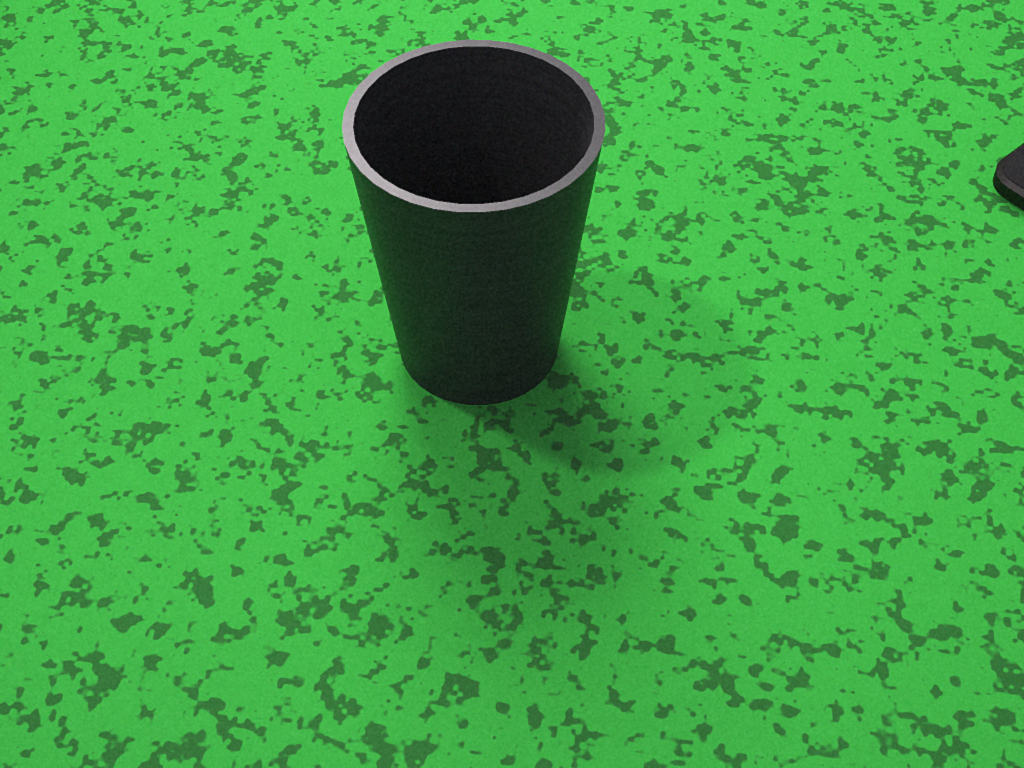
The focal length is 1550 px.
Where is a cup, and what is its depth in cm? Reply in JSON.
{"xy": [475, 259], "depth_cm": 41.1}
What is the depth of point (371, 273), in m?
0.51
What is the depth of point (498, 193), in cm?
47.2
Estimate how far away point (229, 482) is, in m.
0.45
